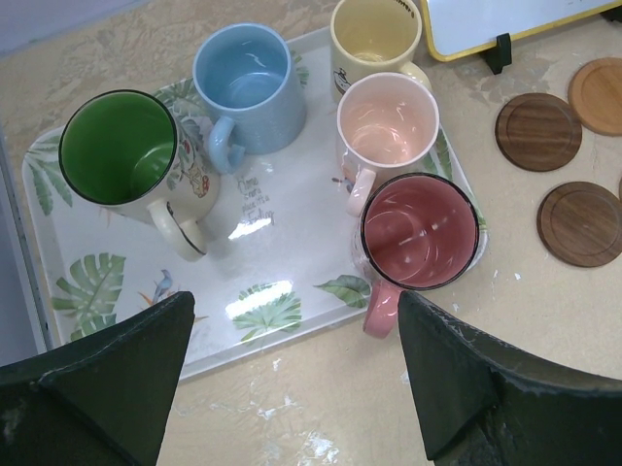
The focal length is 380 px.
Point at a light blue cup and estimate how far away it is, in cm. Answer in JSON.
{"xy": [247, 83], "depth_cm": 42.1}
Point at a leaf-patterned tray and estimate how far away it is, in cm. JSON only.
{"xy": [275, 281], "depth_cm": 39.3}
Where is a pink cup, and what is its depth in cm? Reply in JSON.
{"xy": [418, 235], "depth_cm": 38.6}
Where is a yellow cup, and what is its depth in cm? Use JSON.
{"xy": [374, 33], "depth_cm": 38.4}
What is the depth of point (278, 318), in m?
0.387
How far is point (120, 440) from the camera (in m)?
0.092
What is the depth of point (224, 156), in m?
0.352
